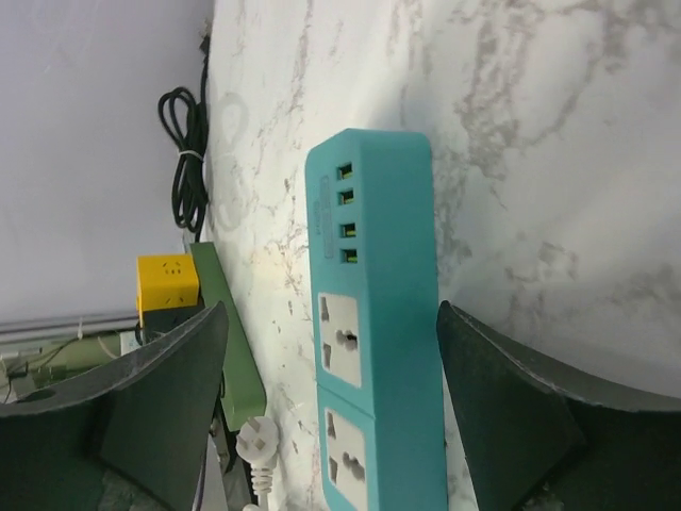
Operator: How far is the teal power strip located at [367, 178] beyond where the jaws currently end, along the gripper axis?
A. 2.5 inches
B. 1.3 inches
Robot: B.
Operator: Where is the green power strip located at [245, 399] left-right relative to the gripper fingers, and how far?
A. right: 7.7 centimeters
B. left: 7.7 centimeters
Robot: B.
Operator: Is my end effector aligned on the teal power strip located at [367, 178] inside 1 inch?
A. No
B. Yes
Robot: A.
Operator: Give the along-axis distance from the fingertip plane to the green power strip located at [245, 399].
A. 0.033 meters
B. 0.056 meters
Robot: B.
